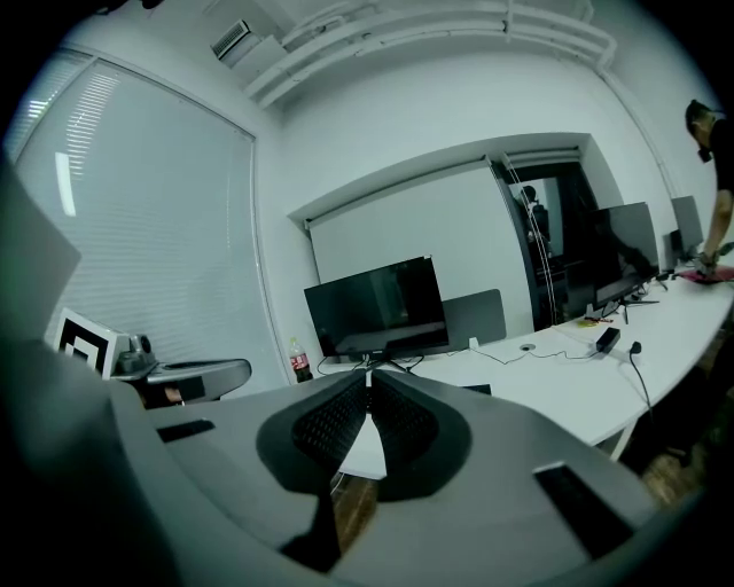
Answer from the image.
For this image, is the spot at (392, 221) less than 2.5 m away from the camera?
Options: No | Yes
Yes
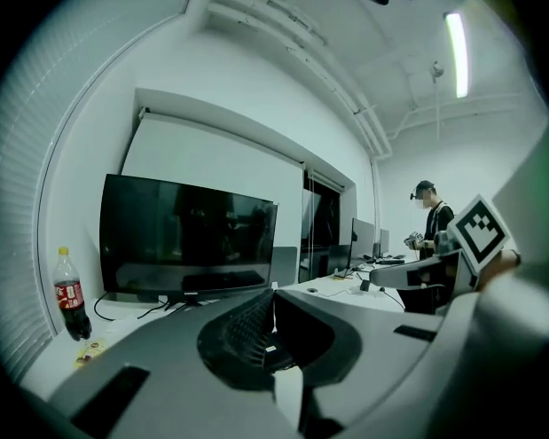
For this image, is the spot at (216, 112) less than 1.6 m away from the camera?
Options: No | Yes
Yes
